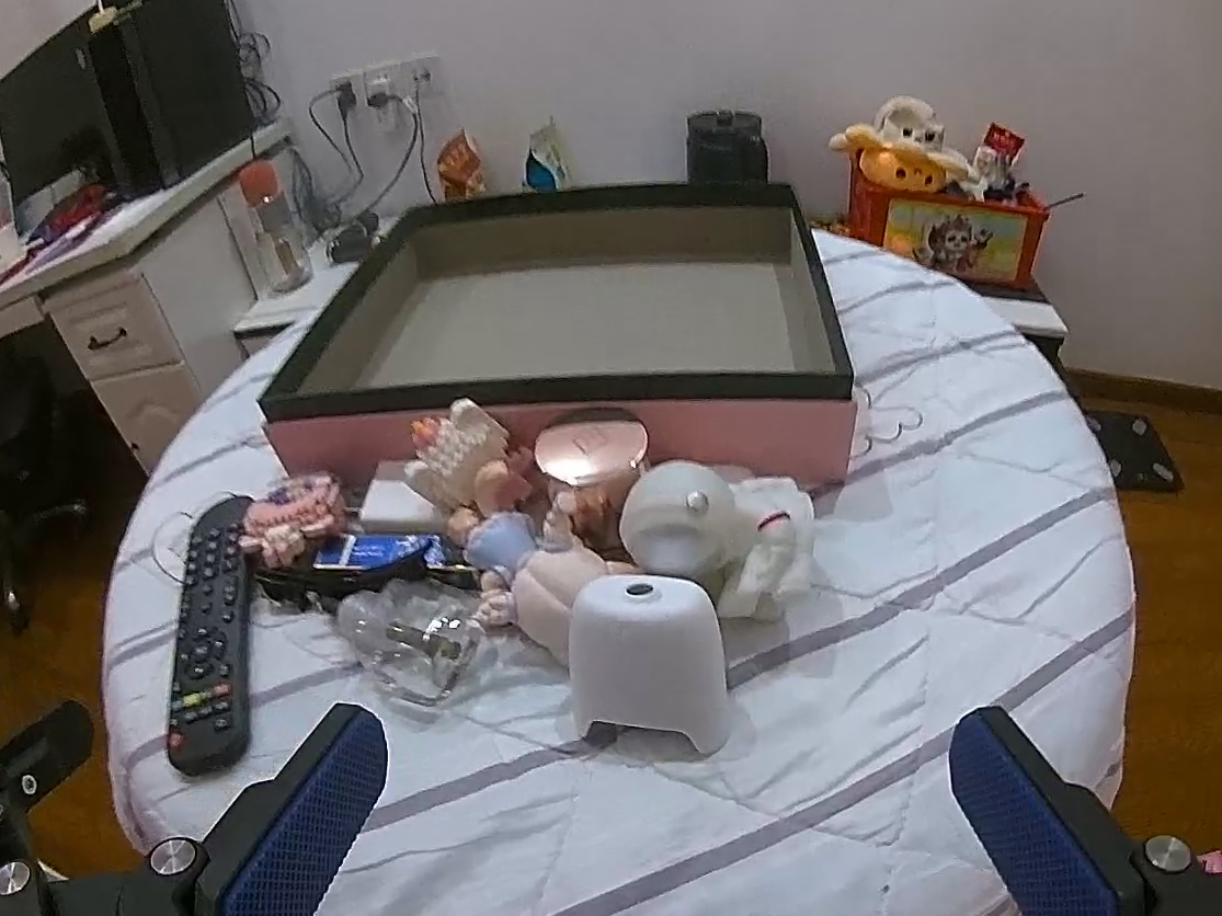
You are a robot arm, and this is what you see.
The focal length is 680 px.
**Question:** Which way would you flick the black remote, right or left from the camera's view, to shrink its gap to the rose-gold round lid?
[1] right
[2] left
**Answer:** 1

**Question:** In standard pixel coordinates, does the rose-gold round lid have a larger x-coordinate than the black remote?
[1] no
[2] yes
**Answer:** 2

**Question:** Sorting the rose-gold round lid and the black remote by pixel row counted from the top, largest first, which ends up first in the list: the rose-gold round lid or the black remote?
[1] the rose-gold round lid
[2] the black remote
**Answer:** 2

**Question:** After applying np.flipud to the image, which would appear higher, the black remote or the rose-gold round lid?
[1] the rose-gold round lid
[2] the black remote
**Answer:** 2

